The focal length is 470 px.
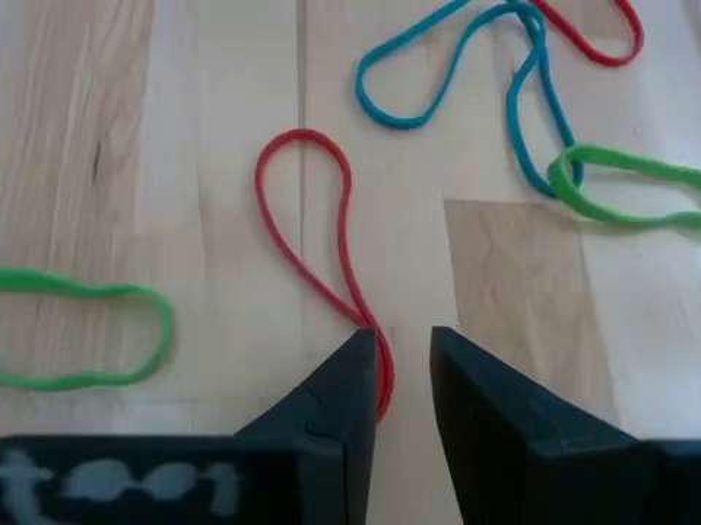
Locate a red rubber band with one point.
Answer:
(311, 219)

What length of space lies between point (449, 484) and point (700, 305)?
104 mm

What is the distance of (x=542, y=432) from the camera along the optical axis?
0.197ft

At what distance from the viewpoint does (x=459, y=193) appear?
14.6 cm

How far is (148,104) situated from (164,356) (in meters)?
0.07

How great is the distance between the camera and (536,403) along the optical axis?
69 millimetres

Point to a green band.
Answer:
(41, 328)

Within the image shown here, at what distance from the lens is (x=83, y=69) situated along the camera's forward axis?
136 mm

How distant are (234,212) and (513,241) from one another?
0.08 meters

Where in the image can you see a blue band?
(453, 70)

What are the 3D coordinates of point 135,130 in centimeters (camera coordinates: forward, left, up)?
(13.3, 6.0, 3.7)

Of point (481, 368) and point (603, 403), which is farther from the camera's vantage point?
point (603, 403)

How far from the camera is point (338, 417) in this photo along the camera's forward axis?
65 mm

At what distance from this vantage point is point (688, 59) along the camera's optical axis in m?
0.19

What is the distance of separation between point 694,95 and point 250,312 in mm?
191

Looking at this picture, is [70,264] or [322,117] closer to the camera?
[70,264]

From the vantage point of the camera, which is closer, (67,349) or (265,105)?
(67,349)

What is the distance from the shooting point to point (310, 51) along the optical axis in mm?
153

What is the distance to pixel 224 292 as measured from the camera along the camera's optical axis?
0.12 meters

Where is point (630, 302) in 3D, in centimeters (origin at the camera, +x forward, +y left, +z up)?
(14.5, -8.8, -1.3)
